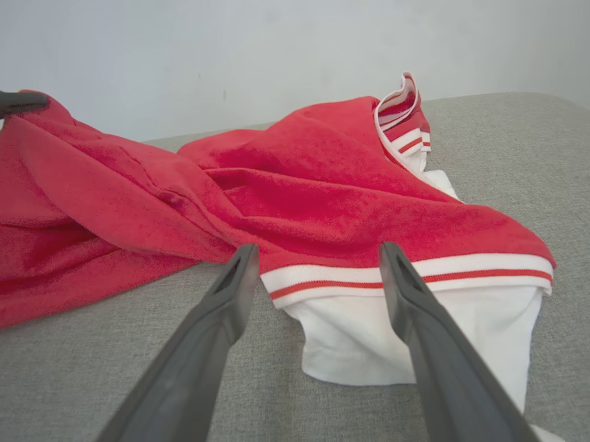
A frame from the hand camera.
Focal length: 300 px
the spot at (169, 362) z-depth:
6.7 cm
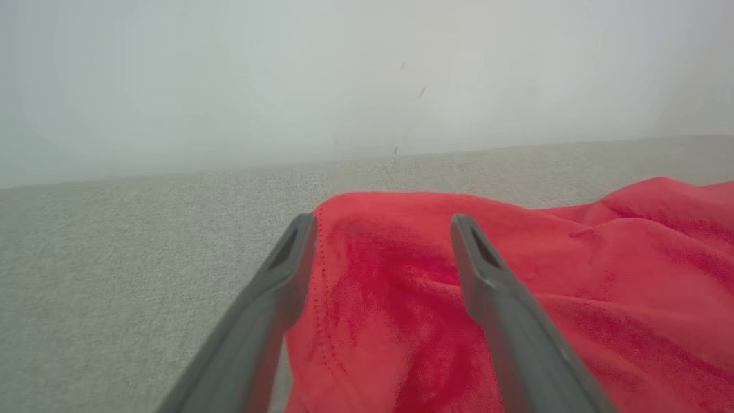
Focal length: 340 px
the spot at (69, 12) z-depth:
31.7 cm
